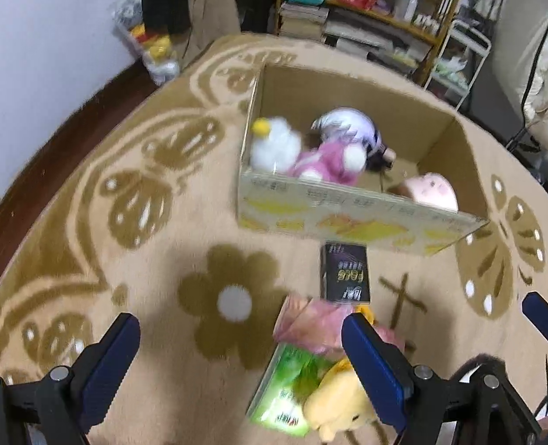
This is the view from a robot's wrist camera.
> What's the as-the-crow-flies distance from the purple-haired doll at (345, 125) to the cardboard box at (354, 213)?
10.3 cm.
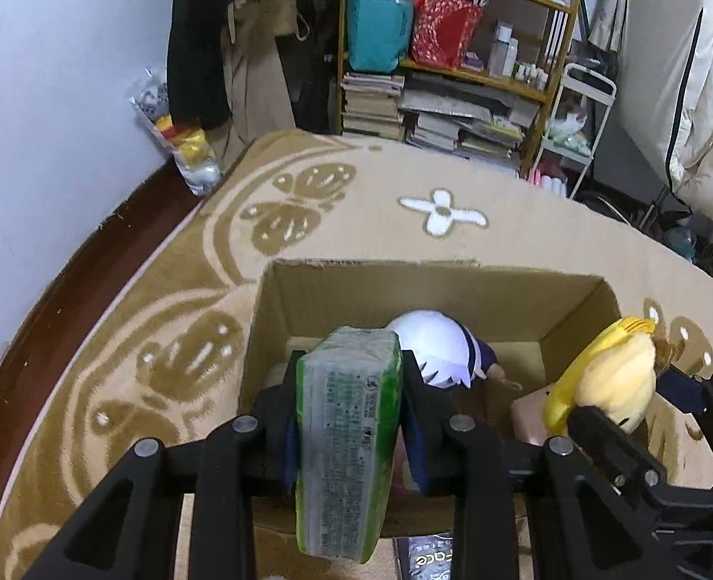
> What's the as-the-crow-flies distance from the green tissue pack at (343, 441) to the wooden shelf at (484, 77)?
108.0 cm.
